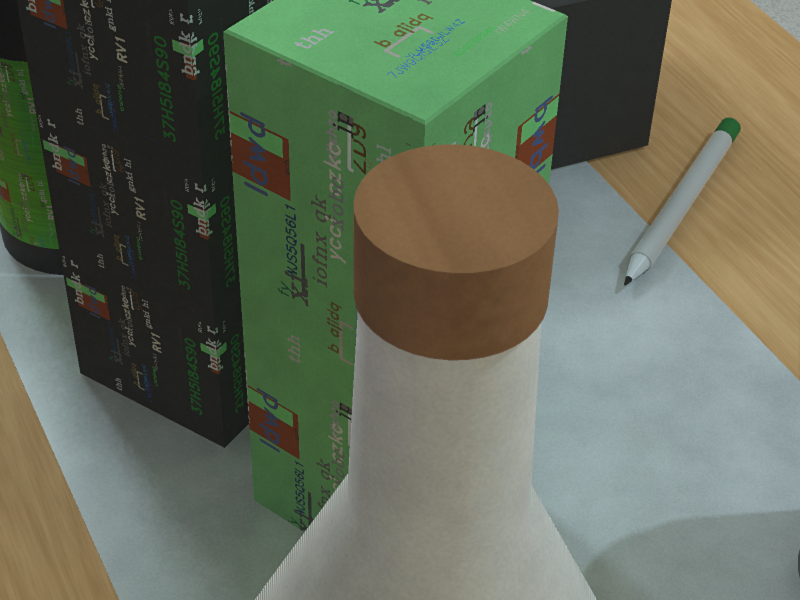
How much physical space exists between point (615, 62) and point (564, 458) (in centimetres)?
20.5

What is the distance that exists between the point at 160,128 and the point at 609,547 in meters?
0.223

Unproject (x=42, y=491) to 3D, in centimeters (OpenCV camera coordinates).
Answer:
(-13.5, 7.2, 57.0)

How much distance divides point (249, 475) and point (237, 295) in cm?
7.5

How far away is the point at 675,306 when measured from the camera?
65.3 centimetres

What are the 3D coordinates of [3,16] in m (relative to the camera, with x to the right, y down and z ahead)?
(-0.151, -0.108, 0.573)

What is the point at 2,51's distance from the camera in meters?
0.584

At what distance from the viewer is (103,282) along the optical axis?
566 mm

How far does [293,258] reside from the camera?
0.467 m

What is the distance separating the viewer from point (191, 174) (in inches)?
19.65

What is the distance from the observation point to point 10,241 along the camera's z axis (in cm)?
66.1

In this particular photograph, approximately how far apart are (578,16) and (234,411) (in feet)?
0.779

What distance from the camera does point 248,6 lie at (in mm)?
482

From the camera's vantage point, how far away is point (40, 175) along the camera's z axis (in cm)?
62.3

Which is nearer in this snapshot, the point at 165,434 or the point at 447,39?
the point at 447,39

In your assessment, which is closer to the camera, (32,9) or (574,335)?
(32,9)

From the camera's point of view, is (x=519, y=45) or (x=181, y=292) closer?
(x=519, y=45)
